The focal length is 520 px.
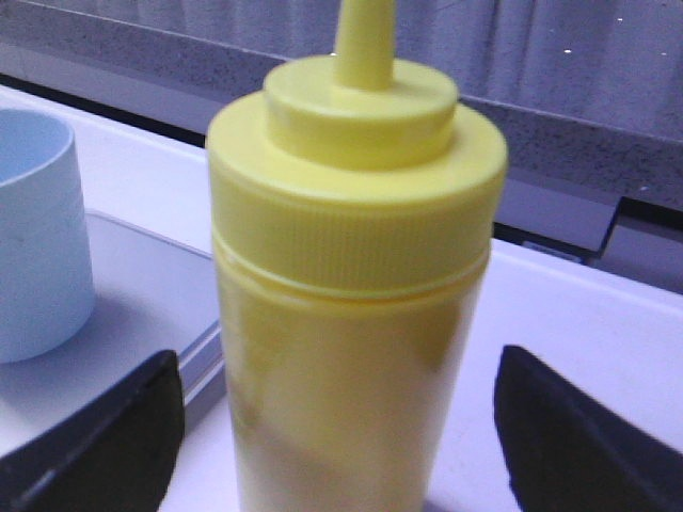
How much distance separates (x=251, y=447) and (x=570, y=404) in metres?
0.084

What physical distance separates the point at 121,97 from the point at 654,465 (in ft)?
1.729

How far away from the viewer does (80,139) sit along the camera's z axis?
475 mm

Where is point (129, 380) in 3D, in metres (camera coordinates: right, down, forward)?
(-0.039, 0.026, 0.099)

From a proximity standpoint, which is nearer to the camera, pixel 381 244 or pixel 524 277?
pixel 381 244

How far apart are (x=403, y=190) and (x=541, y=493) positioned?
0.191ft

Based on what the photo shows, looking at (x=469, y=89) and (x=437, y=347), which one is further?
(x=469, y=89)

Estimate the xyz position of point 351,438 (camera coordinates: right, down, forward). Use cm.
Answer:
(0.3, 4.5, 12.2)

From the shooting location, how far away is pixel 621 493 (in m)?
0.067

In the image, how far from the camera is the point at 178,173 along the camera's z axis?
1.426 feet

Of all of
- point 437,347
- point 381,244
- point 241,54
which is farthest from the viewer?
point 241,54

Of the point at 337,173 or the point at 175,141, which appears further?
the point at 175,141

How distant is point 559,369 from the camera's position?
10.87 inches

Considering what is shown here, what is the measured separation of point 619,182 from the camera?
0.312m

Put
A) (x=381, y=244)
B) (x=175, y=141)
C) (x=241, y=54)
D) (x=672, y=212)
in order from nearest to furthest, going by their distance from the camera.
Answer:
(x=381, y=244)
(x=672, y=212)
(x=241, y=54)
(x=175, y=141)

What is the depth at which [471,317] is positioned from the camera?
0.133 metres

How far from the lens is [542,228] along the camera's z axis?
367 millimetres

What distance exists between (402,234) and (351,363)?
3.1 centimetres

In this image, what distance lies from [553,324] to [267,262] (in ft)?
0.820

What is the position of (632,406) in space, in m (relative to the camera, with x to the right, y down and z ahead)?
(0.143, 0.080, 0.258)

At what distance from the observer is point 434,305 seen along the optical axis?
106 mm

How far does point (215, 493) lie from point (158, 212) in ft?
0.747

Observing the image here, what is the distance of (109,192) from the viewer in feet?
1.327
